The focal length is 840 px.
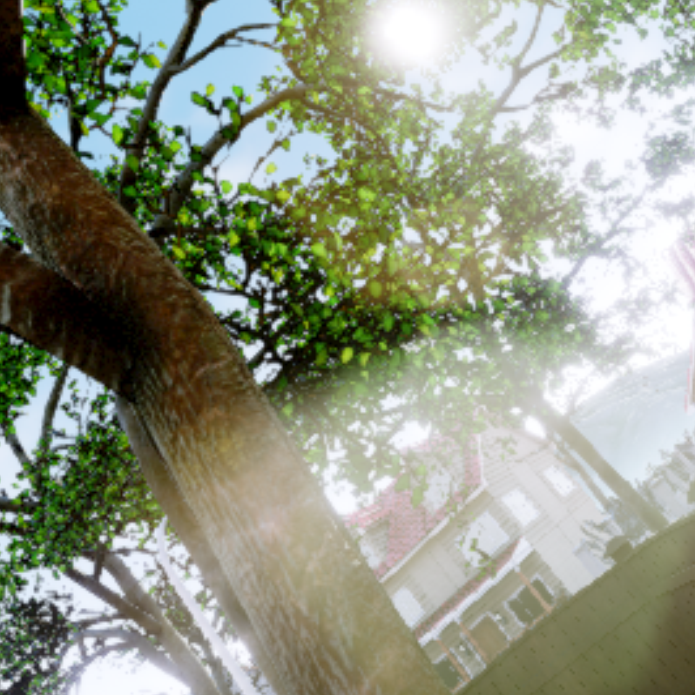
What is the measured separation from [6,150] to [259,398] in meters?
1.53

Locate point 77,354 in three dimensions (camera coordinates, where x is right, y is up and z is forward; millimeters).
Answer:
(-1023, -17, 3424)

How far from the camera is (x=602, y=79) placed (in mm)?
21501

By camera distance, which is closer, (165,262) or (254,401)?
(254,401)

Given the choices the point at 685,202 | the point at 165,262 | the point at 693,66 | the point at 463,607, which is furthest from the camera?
the point at 463,607

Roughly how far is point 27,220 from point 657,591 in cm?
763

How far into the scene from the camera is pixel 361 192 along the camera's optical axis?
7.02m

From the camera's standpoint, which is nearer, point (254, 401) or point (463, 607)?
point (254, 401)

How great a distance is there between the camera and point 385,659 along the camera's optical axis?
9.31ft

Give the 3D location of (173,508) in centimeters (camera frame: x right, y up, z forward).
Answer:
(-214, -202, 1117)

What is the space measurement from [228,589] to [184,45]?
744 cm

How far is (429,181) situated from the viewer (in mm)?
25422

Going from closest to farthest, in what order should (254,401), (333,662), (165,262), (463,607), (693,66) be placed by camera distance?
(333,662) < (254,401) < (165,262) < (693,66) < (463,607)

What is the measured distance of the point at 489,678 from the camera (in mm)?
10193

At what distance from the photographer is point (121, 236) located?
3.56 meters

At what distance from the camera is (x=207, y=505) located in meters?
3.12

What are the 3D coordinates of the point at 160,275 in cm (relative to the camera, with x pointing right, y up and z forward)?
(-73, 30, 350)

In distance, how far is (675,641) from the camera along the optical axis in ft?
29.3

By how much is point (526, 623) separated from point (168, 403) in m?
29.0

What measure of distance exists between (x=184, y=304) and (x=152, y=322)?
16cm

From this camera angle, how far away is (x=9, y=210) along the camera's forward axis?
3.77 meters

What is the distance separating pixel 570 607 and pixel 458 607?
2234cm
